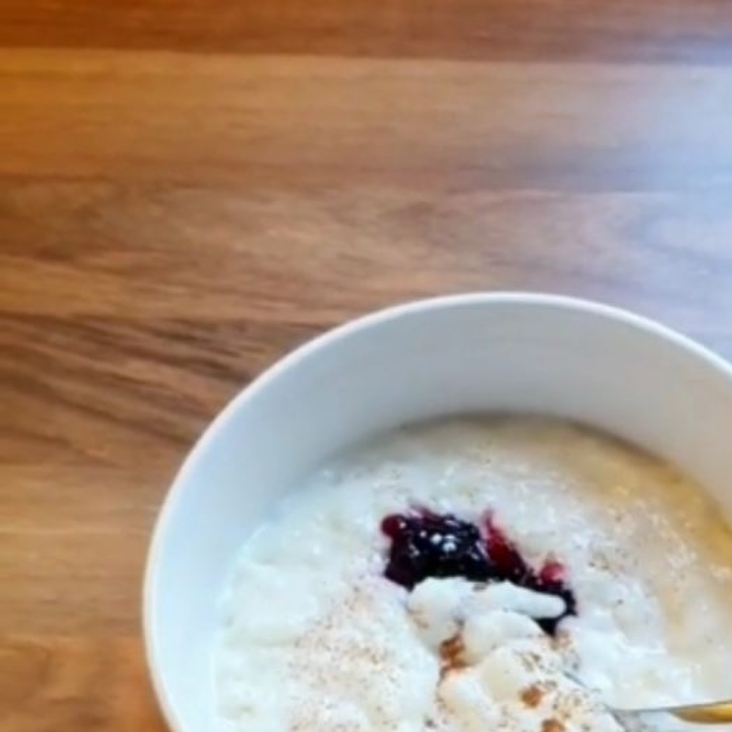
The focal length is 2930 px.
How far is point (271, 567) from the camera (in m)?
0.620
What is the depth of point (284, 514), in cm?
63.1
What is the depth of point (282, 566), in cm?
62.1
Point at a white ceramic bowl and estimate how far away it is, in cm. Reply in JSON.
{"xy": [504, 379], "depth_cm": 64.1}
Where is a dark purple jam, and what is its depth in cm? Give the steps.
Position in the image: (465, 556)
Edges: (380, 531), (573, 591)
Apparent span = sqrt((573 - 380)^2 + (591 - 531)^2) = 202 px
Actual span: about 4.2 cm
Depth = focal length * actual span / apparent span = 2930 * 4.2 / 202 = 60.9 cm
